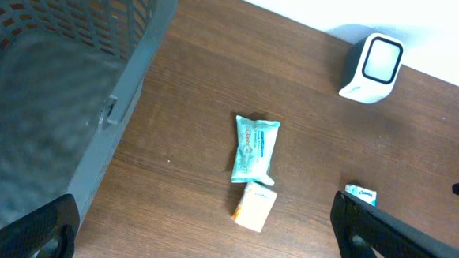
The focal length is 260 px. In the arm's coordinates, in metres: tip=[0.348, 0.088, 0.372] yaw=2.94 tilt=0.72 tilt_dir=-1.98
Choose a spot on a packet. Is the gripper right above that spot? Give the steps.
Packet: at (257, 132)
Where the gripper would land: (168, 186)
Offset right in the picture ≈ 0.165 m
Offset up in the picture ≈ 0.103 m
Picture right, in the arm's axes = (cos(yaw), sin(yaw)) = (cos(2.94), sin(2.94)) = (-0.980, 0.200)
Picture up, in the arm's axes = (-sin(yaw), cos(yaw)) = (-0.200, -0.980)
Move = offset right × picture right + offset up × picture up = 0.165 × (-0.980, 0.200) + 0.103 × (-0.200, -0.980) = (-0.182, -0.068) m
Target = tip + move = (0.348, 0.088) + (-0.182, -0.068) = (0.166, 0.020) m
Length of the move = √((-0.182)² + (-0.068)²) = 0.194 m
Lined up (within 0.02 m)? 0.194 ≥ 0.02, so no
